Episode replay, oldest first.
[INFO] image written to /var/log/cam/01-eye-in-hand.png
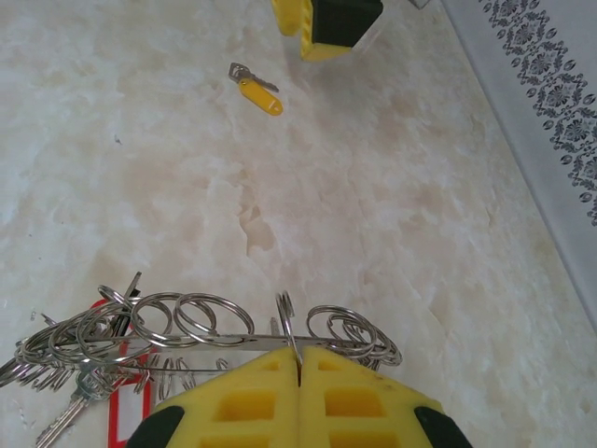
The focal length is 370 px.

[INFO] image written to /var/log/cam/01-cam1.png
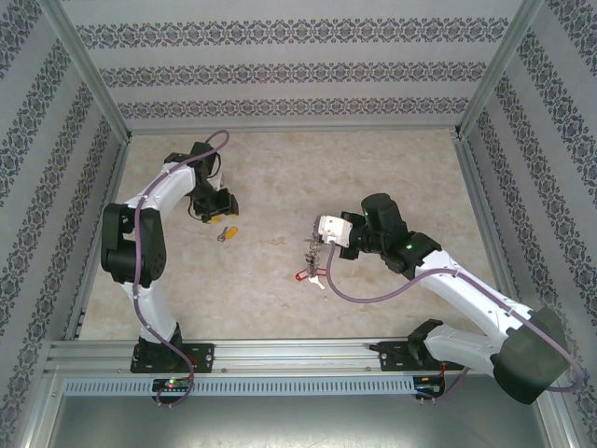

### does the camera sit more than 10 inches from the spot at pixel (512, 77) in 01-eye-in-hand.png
yes

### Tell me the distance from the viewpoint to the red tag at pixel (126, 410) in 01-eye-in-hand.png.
8.4 inches

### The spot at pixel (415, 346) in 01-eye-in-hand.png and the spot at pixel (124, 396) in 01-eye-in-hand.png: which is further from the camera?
the spot at pixel (415, 346) in 01-eye-in-hand.png

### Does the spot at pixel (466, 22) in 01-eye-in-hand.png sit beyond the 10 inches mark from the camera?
yes

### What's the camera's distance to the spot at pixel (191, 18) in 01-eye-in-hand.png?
14.4 inches

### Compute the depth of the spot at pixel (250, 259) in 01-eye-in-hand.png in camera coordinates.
11.4 inches

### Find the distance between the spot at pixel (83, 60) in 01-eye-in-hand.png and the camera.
11.6 inches

